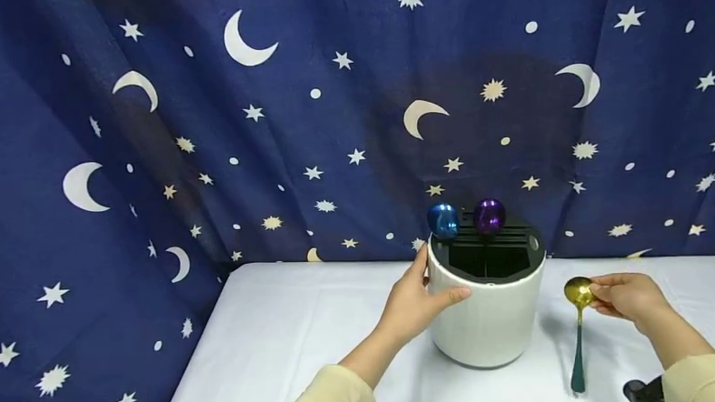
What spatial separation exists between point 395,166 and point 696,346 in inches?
16.42

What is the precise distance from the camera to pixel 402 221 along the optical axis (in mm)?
718

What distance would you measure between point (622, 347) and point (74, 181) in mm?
767

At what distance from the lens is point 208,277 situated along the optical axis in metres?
0.793

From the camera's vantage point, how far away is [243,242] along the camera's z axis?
835mm

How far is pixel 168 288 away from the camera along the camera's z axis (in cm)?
66.3

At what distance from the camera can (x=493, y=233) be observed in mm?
528

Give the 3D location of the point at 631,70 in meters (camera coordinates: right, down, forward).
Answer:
(0.318, -0.168, 0.471)

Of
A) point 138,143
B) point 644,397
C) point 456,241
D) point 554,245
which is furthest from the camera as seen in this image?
point 554,245

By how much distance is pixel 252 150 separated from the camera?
641 millimetres

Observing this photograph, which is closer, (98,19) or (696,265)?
(98,19)

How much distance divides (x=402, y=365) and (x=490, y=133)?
0.395 m

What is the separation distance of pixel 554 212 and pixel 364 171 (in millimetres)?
316

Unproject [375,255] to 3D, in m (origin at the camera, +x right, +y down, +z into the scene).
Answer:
(0.033, 0.111, 0.791)

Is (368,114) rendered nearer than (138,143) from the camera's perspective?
Yes

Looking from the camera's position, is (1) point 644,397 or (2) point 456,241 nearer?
(1) point 644,397

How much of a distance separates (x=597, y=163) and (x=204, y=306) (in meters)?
0.675

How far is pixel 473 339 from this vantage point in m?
0.568

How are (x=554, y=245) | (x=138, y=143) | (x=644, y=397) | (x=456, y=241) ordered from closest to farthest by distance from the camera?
(x=644, y=397)
(x=456, y=241)
(x=138, y=143)
(x=554, y=245)

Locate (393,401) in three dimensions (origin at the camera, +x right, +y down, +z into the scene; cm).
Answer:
(5.1, 30.5, 59.4)

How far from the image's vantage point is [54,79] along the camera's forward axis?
49.1 cm

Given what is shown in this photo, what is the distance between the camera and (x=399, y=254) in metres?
0.783

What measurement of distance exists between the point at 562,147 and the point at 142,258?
23.57 inches
